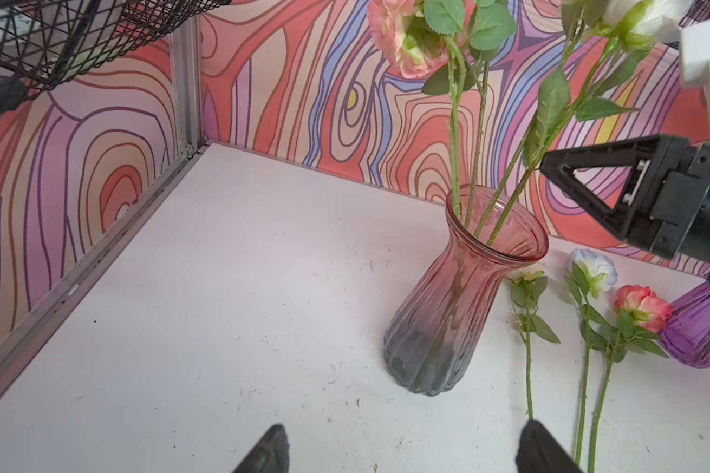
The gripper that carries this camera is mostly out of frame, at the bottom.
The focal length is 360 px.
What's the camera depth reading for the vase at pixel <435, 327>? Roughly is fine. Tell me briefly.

Around 37cm.

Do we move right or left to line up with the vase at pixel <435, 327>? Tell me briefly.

right

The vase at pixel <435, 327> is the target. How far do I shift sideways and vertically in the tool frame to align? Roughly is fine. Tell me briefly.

Move 4cm right and 15cm down.

